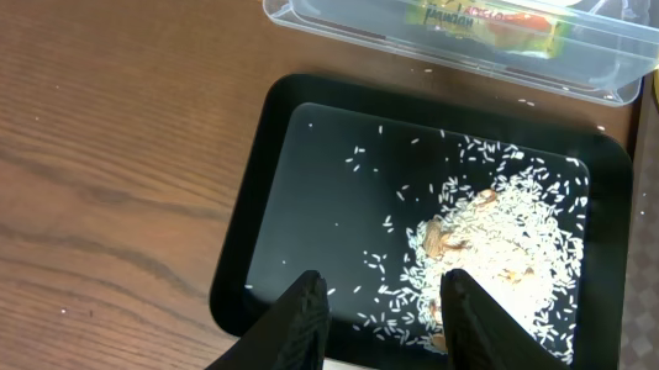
jaw tip to the black tray near [325, 204] distance: 0.22 metres.
